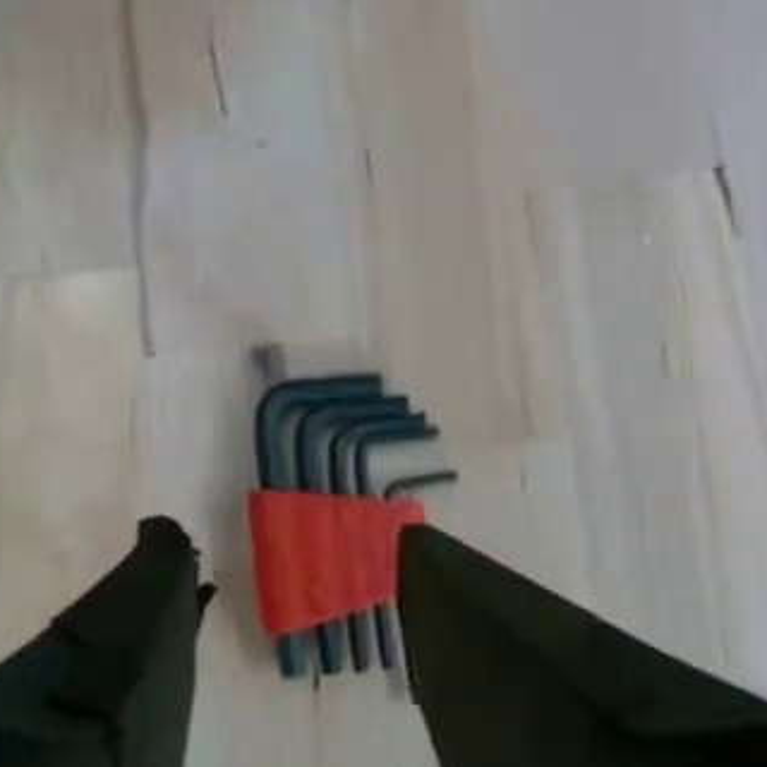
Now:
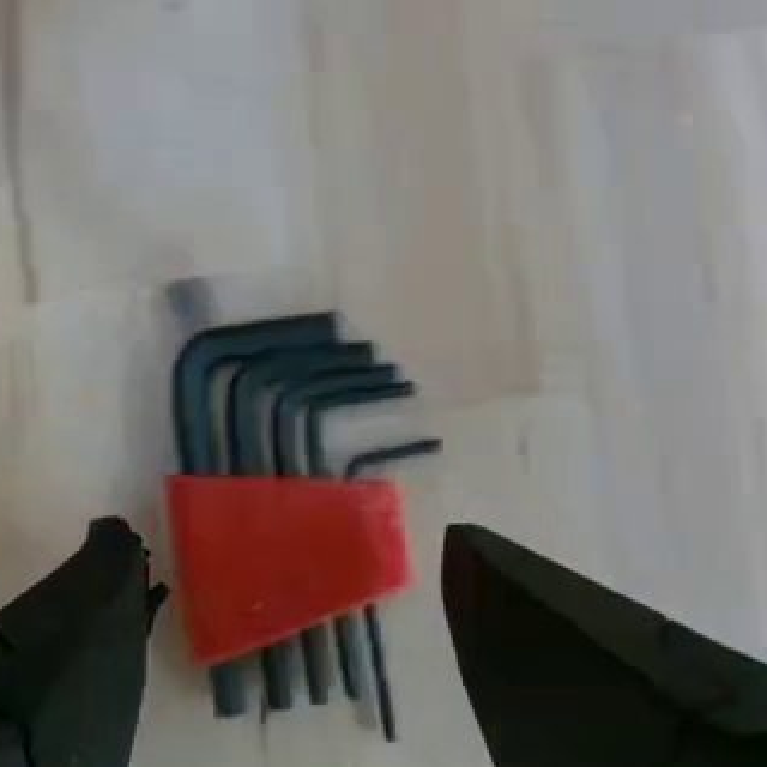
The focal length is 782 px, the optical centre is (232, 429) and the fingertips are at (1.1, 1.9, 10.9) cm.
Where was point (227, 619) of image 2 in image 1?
[293, 601]
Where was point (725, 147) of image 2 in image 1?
[677, 260]
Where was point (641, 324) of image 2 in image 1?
[614, 390]
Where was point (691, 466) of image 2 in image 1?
[654, 500]
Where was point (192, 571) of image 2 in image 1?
[266, 563]
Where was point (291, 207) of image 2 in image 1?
[348, 292]
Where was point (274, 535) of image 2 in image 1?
[328, 538]
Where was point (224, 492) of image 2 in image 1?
[291, 504]
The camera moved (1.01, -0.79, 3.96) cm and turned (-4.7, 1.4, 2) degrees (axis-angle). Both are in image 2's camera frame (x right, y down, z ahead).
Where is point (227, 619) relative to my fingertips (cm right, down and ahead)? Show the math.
Same point in image 1: (293, 601)
Lens distortion: small
With the camera's turn undone = (293, 601) rotated by (4.7, -1.4, -2) degrees = (278, 533)
Parallax in y = 533 − 619 = -86 px
Pixels from centre = 533 − 429 = 104 px
Depth = (focal length × move down − pixels from centre × move ahead) / parallax = (782 × (-0.79) − 104 × 3.96) / (-86) = (-617.78 − 411.84) / (-86) = -1029.62 / (-86) = 12.0 cm
Right of the camera = (x − centre x) × depth / focal length = (227 − 232) × 12.0 / 782 = -0.1 cm
Down from the camera = (y − centre y) × depth / focal length = (619 − 429) × 12.0 / 782 = 2.9 cm
From the fingertips = (right, down, depth) − fingertips = (-0.1, 2.9, 12.0) − (1.1, 1.9, 10.9) = (-1.2, 1.0, 1.1) cm
Is that point where the fingertips would close? maybe
